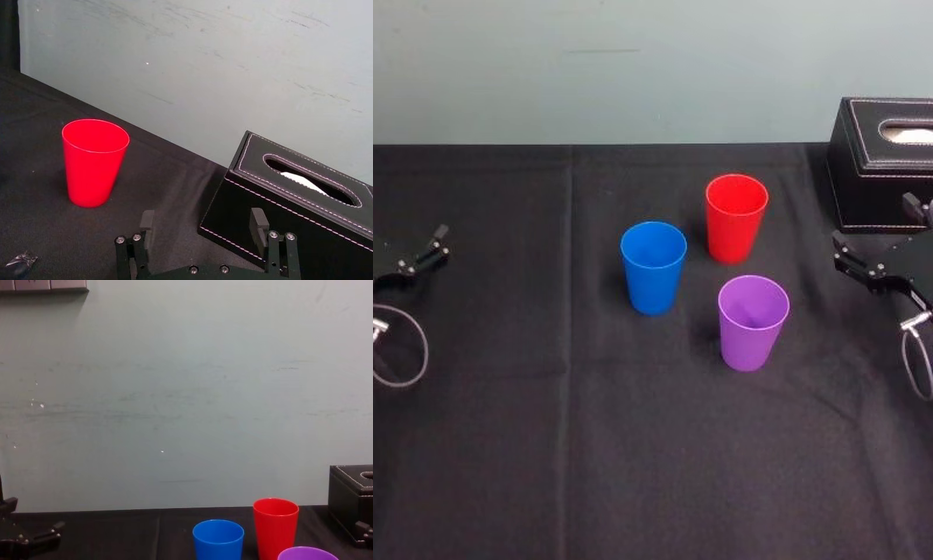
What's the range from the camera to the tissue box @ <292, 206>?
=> Maybe 21.7cm.
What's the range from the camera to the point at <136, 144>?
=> Maybe 39.2cm.
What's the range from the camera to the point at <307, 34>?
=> Maybe 55.1cm.
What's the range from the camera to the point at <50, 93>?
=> Maybe 44.8cm.
